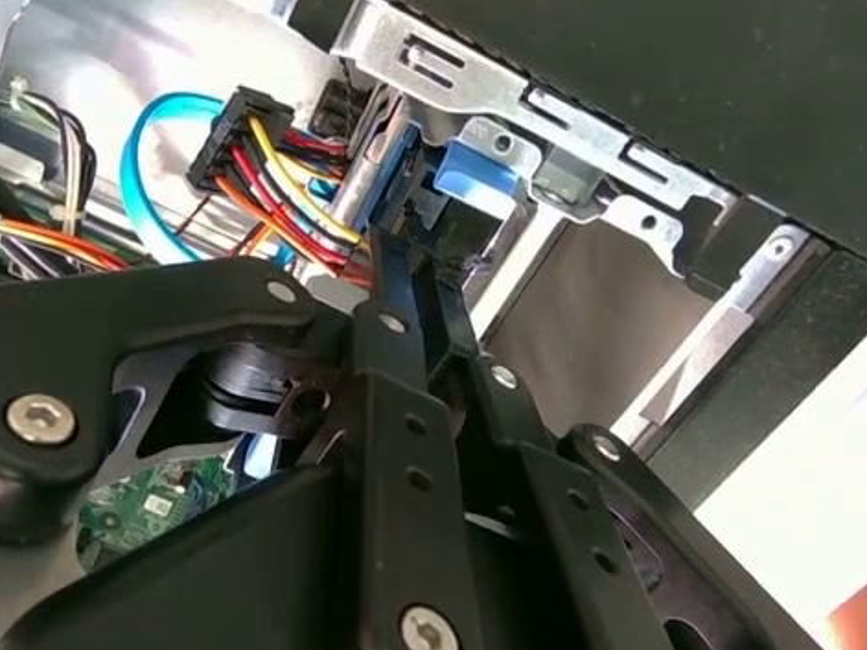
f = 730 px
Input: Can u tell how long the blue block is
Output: about 0.6 inches
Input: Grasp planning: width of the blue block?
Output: about 0.4 inches
